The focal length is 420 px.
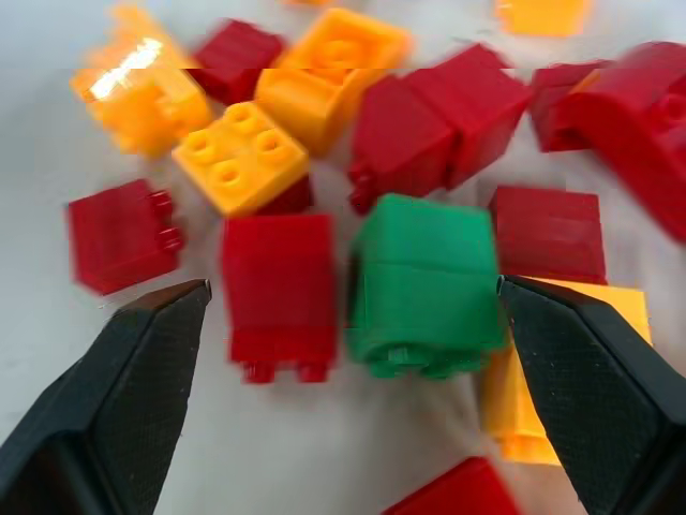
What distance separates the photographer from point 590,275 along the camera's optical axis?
4.56 inches

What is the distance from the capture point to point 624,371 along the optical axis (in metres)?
0.062

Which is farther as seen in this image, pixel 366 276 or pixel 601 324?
pixel 366 276

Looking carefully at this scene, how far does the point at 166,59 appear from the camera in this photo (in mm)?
143

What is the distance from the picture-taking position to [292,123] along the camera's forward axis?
0.146 m

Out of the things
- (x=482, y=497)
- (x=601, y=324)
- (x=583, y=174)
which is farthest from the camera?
(x=583, y=174)

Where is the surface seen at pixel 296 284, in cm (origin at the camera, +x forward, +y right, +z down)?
(11.0, -1.1, 0.7)

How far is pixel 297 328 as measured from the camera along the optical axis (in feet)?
0.350

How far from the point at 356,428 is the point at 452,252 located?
0.055m

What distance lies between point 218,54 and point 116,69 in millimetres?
36

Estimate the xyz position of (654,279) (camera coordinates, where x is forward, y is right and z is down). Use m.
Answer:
(0.129, 0.098, 0.007)

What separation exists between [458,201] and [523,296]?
0.062 m

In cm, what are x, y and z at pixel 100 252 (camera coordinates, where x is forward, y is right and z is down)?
(12.5, -7.1, -0.1)

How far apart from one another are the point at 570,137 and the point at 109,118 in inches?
6.15

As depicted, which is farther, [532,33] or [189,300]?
[532,33]

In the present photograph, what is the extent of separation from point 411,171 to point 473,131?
0.021 meters

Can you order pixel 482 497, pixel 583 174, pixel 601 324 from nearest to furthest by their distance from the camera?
pixel 601 324 < pixel 482 497 < pixel 583 174

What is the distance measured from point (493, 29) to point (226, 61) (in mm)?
106

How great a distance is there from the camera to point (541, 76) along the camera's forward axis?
0.482 ft

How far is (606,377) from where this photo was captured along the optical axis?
6.5 cm

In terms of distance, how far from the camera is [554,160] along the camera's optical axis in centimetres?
14.9

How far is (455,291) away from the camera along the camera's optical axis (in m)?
0.100

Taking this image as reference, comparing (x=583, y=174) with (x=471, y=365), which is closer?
(x=471, y=365)
